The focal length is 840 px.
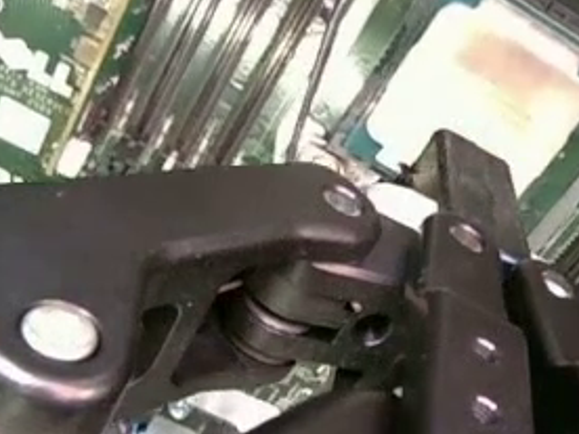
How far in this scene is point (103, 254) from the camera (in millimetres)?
83

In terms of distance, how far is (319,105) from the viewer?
204 millimetres

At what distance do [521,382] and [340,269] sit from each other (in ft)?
0.096

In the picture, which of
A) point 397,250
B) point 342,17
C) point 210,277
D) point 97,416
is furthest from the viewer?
point 342,17

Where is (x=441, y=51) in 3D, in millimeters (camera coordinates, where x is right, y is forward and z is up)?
(34, 187, 37)

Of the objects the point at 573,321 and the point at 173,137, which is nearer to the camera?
the point at 573,321

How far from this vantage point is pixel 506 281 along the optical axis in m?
0.124

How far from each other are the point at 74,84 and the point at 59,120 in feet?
0.037

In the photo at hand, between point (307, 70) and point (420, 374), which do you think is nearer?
point (420, 374)

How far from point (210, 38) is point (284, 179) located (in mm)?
96

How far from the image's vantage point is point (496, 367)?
88 millimetres

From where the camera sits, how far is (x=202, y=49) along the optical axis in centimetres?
20.1

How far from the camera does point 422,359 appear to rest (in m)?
0.085

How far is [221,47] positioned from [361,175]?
0.151ft

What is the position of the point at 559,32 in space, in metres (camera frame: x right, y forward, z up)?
(0.061, 0.183, 0.042)

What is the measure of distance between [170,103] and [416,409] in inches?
5.67

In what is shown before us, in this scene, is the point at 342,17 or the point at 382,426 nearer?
the point at 382,426

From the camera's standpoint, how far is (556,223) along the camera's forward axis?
21.2 cm

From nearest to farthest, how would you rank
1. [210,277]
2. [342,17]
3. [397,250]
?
[210,277]
[397,250]
[342,17]

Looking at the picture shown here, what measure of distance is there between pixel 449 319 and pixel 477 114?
4.29 inches

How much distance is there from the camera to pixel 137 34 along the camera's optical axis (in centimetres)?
19.5

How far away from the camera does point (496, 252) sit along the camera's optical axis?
0.403 ft

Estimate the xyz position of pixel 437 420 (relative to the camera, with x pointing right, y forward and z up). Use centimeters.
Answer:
(1.4, 7.5, -1.9)
